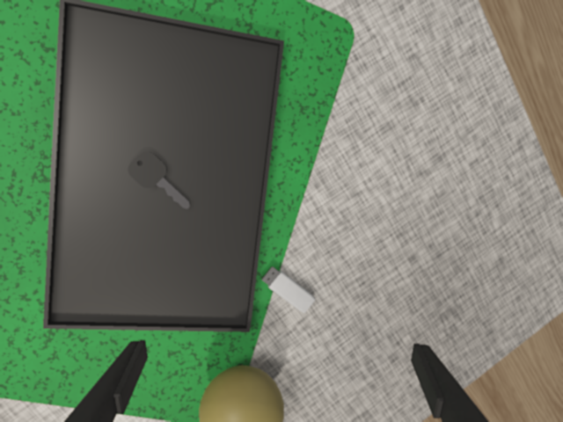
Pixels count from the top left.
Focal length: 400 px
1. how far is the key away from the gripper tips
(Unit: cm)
21.7
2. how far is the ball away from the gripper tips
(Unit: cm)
20.0
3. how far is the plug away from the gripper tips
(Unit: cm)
22.2
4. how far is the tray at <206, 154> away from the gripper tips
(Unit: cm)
21.8
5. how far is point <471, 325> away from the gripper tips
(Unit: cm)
34.4
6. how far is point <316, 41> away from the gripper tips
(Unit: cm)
27.0
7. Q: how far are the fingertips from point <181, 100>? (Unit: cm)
23.3
